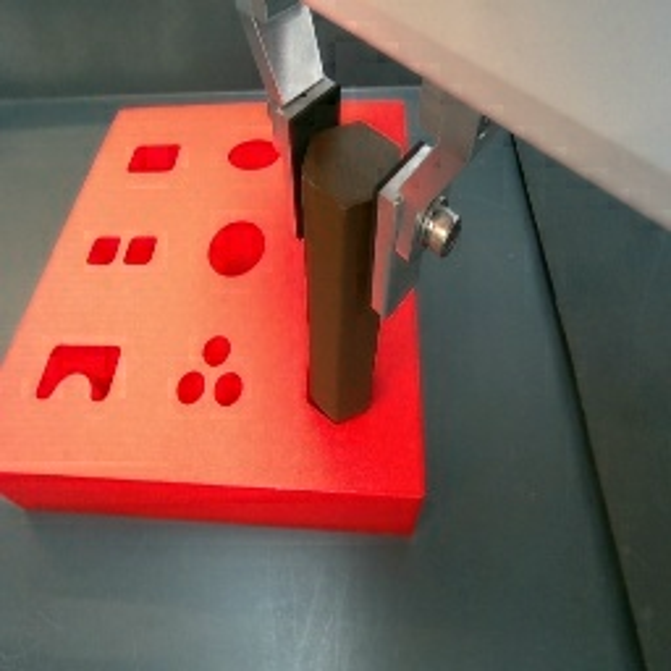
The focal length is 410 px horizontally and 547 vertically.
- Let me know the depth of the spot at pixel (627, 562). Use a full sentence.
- Along the camera's viewing axis, the spot at pixel (627, 562) is 0.200 metres out.
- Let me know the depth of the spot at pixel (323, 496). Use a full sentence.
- Along the camera's viewing axis, the spot at pixel (323, 496) is 0.191 metres out.
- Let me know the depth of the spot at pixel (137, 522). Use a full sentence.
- Along the camera's viewing axis, the spot at pixel (137, 522) is 0.233 metres out.
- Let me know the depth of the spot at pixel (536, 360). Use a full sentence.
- Along the camera's viewing axis, the spot at pixel (536, 360) is 0.265 metres out.
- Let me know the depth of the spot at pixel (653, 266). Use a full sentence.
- Along the camera's viewing axis, the spot at pixel (653, 266) is 0.229 metres out.
